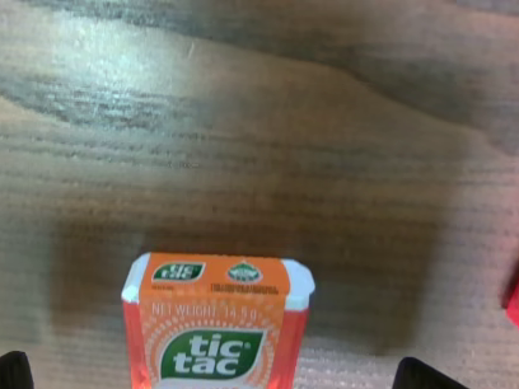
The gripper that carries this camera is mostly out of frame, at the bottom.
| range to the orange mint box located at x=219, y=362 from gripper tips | 1.1 centimetres |
